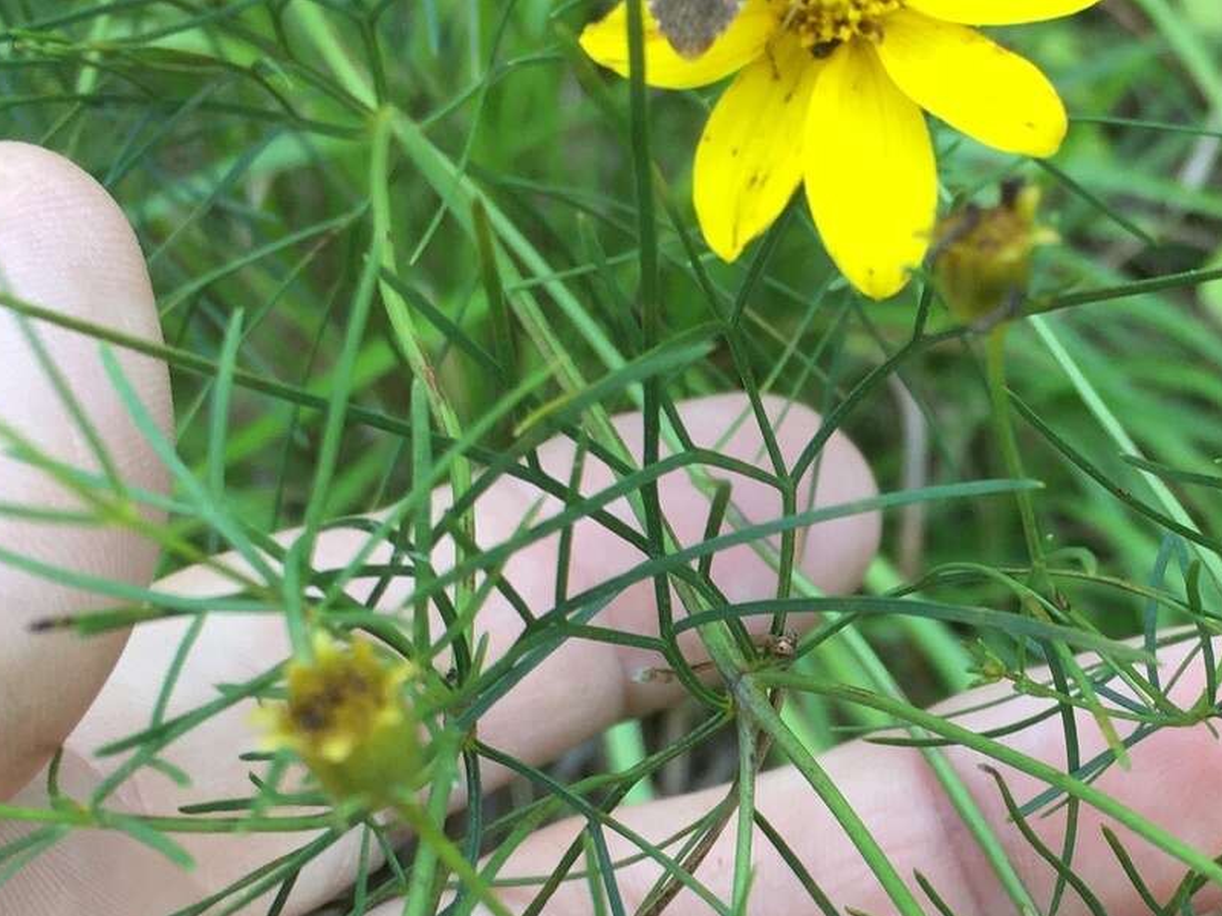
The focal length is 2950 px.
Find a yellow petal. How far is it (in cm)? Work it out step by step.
Position in the image: (867, 172)
Edge pixels: (849, 48), (886, 294)
Apparent size = √((886 - 849)² + (294 - 48)²) = 249 px
Actual size ≈ 1.5 cm
Distance from the camera = focal length × actual size / apparent size = 2950 × 1.5 / 249 = 17.8 cm
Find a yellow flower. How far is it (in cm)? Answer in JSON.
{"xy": [874, 43], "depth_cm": 17.5}
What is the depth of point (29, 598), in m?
0.170
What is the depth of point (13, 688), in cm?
17.1
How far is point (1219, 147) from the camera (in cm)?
27.6
